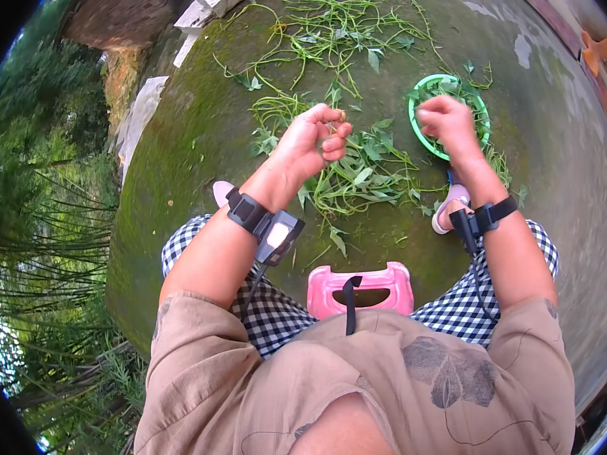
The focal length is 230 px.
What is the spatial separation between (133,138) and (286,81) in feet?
5.70

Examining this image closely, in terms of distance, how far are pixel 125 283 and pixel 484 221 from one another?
1718 millimetres

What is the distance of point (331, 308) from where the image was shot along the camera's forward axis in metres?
0.58

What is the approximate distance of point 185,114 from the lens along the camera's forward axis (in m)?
0.80

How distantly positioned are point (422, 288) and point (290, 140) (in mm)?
735

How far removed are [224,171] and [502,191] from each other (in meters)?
0.84

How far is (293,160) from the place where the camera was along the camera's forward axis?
0.964ft

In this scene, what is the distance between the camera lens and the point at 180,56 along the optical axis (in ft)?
2.98

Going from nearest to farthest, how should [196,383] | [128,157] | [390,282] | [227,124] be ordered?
[196,383]
[390,282]
[227,124]
[128,157]

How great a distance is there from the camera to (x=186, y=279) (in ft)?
0.83

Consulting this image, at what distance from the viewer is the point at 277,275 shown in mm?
860

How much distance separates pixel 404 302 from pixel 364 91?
2.200 ft

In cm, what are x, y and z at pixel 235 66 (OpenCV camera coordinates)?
(-28.3, -63.4, 74.0)

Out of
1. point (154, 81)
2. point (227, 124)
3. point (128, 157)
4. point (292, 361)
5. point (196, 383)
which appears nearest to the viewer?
point (196, 383)

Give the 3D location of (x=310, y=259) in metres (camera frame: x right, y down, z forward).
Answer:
(0.024, 0.111, 0.818)

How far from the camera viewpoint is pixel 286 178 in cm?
29.3

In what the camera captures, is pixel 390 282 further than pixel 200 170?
No

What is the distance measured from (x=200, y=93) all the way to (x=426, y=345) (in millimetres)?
1049

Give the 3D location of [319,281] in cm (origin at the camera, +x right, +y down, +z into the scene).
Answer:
(5.2, 17.3, 73.9)

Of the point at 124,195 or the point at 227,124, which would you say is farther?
the point at 124,195

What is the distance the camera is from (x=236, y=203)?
0.28m

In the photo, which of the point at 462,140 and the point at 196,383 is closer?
the point at 196,383

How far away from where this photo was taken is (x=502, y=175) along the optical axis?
1.904 ft
